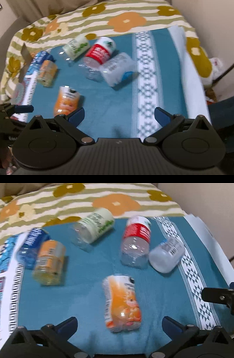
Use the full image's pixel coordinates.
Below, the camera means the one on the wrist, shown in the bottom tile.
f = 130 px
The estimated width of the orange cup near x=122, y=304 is 48 mm.
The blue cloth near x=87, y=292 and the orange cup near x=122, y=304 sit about 93 mm from each other.
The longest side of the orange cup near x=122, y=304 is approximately 89 mm.
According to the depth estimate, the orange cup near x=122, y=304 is 192 mm from the camera.
